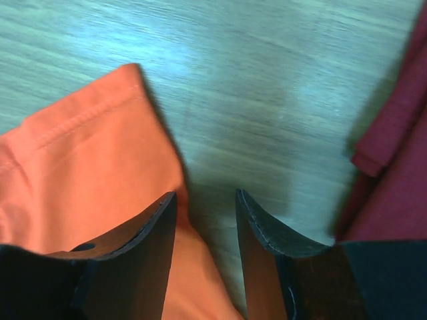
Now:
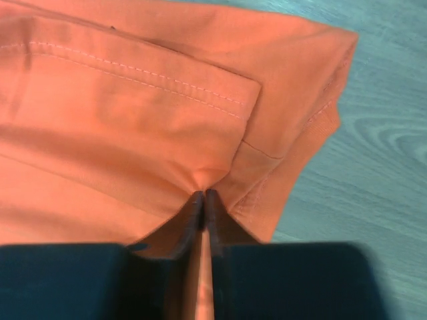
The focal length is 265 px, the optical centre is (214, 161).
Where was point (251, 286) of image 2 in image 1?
on the gripper
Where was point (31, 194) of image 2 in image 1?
out of view
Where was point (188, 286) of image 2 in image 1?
on the gripper
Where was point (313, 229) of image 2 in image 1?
out of view
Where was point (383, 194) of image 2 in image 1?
out of view
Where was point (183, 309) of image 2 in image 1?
on the gripper
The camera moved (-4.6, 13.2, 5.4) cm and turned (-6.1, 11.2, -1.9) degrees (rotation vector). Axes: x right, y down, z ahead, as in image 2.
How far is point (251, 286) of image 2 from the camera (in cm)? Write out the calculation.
Match in image 1: it moves with the camera, so can't triangulate
Depth ≈ 3.0 cm
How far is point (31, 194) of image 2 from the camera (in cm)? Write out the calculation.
Match in image 1: out of view, so can't triangulate
Depth ≈ 17.2 cm
